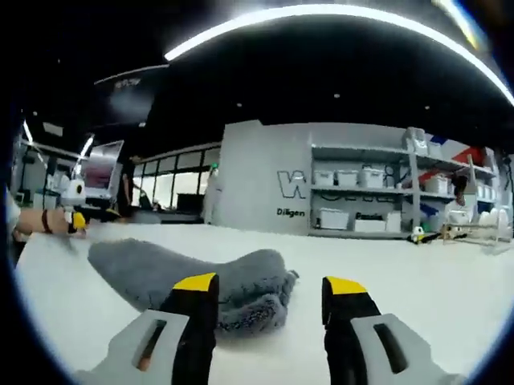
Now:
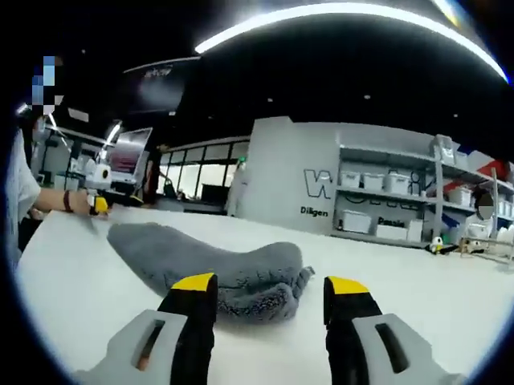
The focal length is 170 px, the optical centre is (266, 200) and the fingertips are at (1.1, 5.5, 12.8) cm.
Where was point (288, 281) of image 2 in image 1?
[274, 289]
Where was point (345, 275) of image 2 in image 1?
[341, 275]
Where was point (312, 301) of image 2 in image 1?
[300, 306]
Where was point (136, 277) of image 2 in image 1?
[121, 299]
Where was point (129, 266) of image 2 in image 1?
[113, 287]
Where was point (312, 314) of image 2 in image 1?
[300, 321]
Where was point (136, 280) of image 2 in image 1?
[121, 302]
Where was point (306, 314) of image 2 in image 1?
[296, 321]
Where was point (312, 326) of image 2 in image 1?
[303, 332]
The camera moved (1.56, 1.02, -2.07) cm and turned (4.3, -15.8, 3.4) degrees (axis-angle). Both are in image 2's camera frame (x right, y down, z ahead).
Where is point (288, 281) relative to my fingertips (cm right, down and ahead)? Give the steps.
Same point in image 1: (274, 289)
Lens distortion: too large to triangulate
Estimated depth ~ 16.6 cm
Right of the camera ~ 2.4 cm
Down from the camera ~ 8.6 cm
From the fingertips = (right, down, depth) - fingertips = (2.4, 8.6, 16.6) - (1.1, 5.5, 12.8) = (1.3, 3.1, 3.8) cm
Would the fingertips close on that exact spot? no
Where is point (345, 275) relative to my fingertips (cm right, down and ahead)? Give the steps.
Same point in image 1: (341, 275)
Lens distortion: too large to triangulate
Estimated depth ~ 29.8 cm
Right of the camera ~ 16.3 cm
Down from the camera ~ 15.5 cm
From the fingertips = (right, down, depth) - fingertips = (16.3, 15.5, 29.8) - (1.1, 5.5, 12.8) = (15.2, 10.0, 17.0) cm
Would the fingertips close on that exact spot? no
